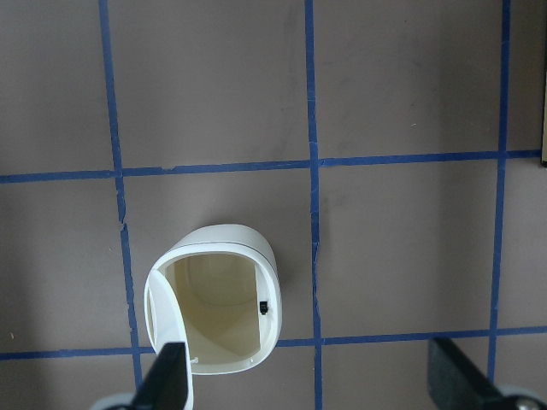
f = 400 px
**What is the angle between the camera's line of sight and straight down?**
Approximately 10°.

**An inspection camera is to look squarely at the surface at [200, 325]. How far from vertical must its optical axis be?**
Approximately 89°.

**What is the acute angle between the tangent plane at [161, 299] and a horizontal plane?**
Approximately 9°.

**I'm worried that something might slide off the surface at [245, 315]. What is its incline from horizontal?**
Approximately 83°.

